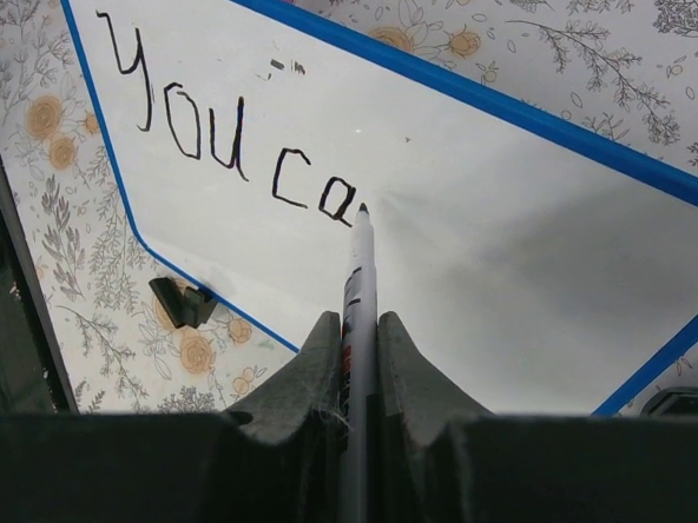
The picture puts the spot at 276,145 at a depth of 21.7 cm.
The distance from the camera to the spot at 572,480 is 3.1 cm.
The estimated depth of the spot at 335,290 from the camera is 26.2 cm.
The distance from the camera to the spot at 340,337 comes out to 12.4 cm.
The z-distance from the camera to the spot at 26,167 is 44.6 cm.
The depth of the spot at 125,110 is 26.7 cm.
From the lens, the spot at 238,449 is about 4.0 cm away.
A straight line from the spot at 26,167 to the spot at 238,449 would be 49.8 cm long.
